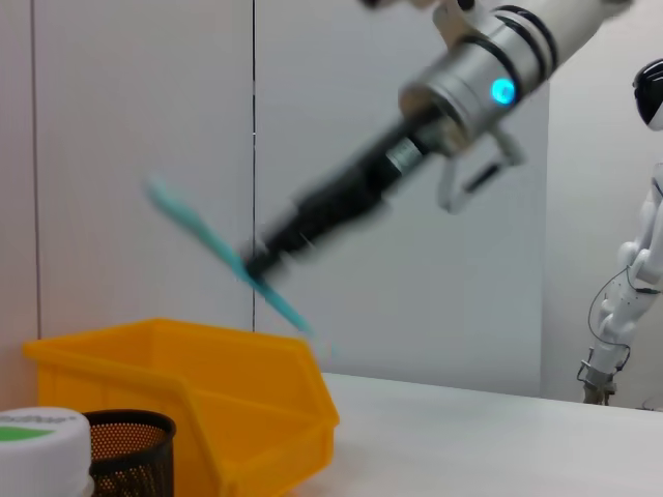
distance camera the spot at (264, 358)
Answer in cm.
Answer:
About 54.1 centimetres.
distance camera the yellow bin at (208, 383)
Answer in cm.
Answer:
About 57.6 centimetres.
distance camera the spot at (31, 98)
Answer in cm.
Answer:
About 53.5 centimetres.
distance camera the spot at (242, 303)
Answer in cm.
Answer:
About 89.8 centimetres.
